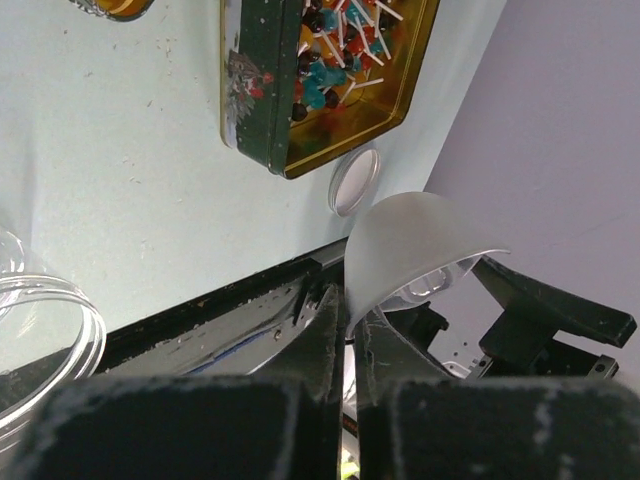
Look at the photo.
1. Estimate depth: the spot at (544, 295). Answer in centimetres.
28.2
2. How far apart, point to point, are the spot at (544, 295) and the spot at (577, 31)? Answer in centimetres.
56.4
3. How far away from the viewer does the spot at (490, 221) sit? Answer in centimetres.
77.7
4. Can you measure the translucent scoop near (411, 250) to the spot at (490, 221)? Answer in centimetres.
72.1
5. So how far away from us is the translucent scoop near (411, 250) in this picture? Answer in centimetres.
12.0
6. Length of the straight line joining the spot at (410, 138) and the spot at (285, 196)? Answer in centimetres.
26.0
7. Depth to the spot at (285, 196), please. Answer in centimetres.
39.7
